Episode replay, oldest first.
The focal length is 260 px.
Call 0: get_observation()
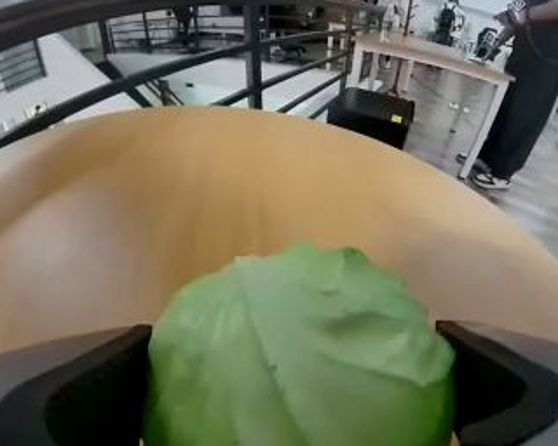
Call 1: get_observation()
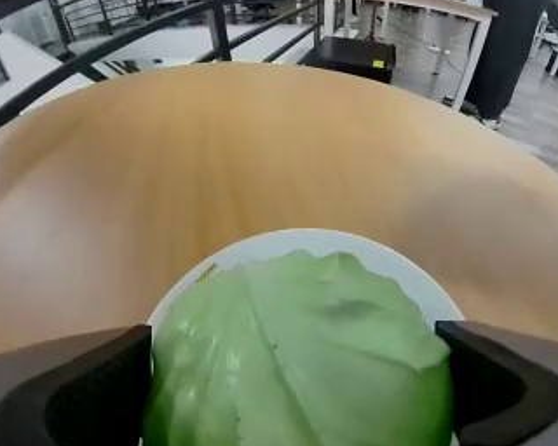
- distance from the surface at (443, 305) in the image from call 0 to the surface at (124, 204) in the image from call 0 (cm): 28.1
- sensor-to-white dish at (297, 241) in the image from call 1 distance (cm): 12.8
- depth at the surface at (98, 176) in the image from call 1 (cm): 18.4
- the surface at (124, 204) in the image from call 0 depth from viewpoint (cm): 23.4
